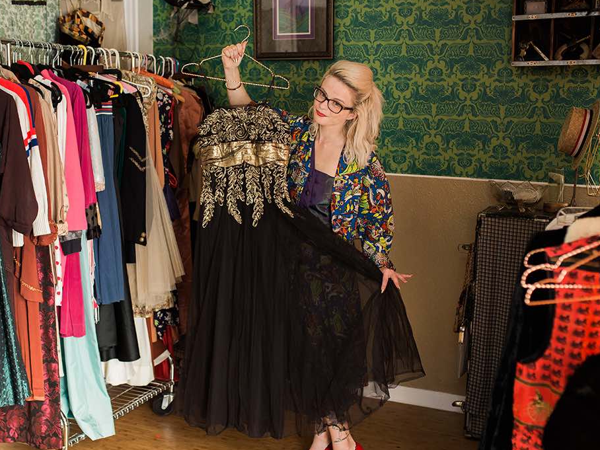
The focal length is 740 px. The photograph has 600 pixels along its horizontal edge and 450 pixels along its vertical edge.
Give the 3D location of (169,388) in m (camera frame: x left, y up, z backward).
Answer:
(0.63, -0.79, -3.52)

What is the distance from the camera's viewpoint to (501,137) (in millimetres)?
3460

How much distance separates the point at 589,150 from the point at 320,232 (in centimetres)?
124

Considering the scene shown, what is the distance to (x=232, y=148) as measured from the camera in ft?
9.37

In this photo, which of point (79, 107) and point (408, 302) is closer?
point (79, 107)

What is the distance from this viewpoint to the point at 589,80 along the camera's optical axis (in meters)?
3.28

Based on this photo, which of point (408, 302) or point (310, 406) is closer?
point (310, 406)

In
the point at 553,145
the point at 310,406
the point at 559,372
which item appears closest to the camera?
the point at 559,372

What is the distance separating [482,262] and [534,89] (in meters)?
0.85

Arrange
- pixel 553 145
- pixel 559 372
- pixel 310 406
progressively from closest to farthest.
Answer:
pixel 559 372 → pixel 310 406 → pixel 553 145

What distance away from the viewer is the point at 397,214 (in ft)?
12.1

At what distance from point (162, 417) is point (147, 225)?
101 centimetres

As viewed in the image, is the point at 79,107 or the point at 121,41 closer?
the point at 79,107

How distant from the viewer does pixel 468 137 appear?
11.5ft

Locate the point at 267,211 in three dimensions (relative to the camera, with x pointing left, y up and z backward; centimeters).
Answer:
(13, 5, -283)

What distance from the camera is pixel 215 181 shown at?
288 cm

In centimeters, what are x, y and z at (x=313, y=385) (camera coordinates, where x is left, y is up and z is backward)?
(-5, -60, -275)

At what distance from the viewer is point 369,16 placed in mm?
3614

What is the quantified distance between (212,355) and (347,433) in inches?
24.2

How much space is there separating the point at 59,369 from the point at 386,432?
4.97 feet

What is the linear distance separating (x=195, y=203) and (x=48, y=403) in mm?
1135

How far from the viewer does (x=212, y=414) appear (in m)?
2.83

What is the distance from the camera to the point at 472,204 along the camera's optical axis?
11.6 feet
